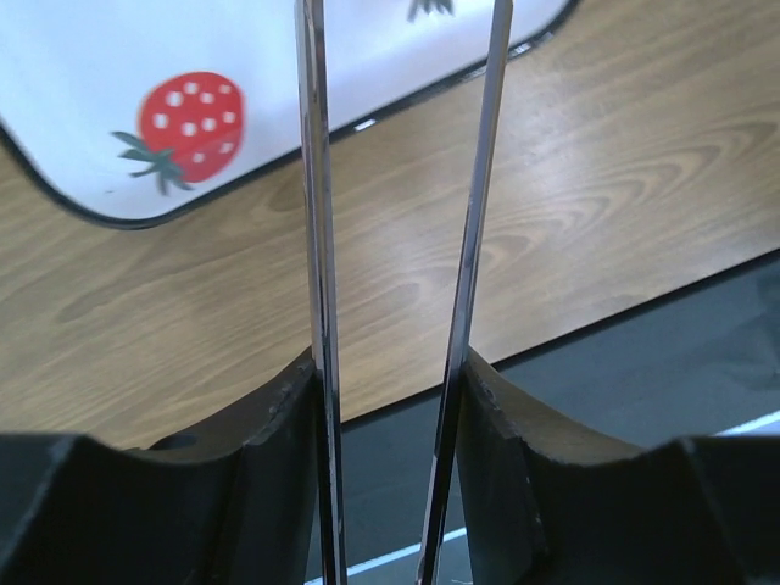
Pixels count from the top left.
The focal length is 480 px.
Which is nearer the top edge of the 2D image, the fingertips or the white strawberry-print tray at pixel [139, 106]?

the white strawberry-print tray at pixel [139, 106]

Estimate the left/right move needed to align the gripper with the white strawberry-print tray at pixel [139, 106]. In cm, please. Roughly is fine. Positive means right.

-11

